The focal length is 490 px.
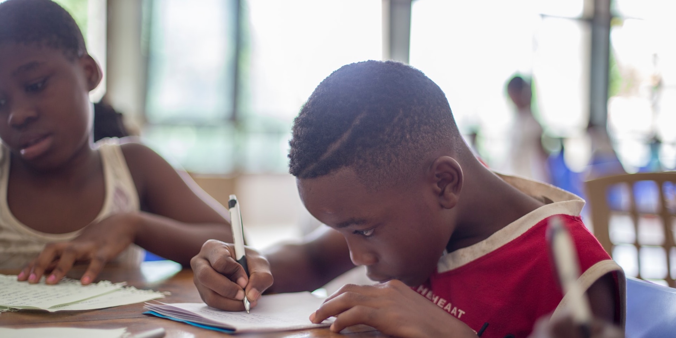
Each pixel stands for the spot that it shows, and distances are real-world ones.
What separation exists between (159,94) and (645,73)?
604 centimetres

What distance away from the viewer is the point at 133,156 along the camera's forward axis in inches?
50.8

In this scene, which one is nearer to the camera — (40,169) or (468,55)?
(40,169)

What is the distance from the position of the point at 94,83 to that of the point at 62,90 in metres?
0.13

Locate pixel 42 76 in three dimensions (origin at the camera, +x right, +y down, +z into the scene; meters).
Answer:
(-0.60, -0.19, 0.99)

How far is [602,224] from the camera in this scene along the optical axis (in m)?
1.19

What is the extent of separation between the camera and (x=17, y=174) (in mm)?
1168

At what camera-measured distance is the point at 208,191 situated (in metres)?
5.35

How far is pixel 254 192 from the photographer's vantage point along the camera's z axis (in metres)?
5.71

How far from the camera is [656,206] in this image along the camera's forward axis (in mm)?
1241

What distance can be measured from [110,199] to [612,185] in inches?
49.5

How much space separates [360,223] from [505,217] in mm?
261

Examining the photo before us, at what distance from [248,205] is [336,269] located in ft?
15.2

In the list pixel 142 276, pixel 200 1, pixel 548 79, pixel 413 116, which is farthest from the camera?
pixel 548 79

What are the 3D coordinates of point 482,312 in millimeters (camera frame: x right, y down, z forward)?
(226, 225, 764)

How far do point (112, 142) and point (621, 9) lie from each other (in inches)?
278

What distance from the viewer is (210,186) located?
17.6 feet

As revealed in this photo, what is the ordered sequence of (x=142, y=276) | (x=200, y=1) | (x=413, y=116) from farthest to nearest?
(x=200, y=1) > (x=142, y=276) > (x=413, y=116)

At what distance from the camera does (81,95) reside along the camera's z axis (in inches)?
41.6

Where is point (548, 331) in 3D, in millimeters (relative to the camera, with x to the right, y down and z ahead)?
(153, 118, 355)

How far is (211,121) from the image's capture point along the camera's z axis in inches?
215

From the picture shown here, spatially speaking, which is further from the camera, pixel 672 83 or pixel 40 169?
pixel 672 83

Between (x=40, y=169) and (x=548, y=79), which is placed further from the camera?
(x=548, y=79)
